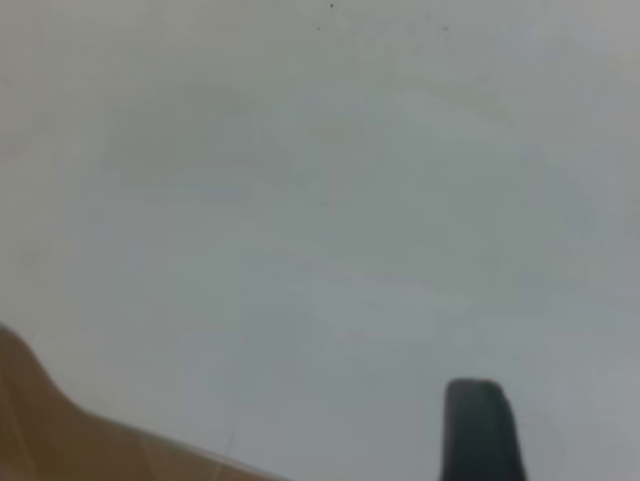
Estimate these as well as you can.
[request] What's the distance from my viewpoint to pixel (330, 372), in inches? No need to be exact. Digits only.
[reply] 17
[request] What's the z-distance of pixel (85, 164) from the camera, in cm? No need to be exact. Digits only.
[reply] 46
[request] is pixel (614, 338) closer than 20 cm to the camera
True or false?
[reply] False
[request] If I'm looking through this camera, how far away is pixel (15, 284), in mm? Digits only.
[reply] 434
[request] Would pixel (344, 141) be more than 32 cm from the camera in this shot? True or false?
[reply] True
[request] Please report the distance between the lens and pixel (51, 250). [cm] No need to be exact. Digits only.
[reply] 44
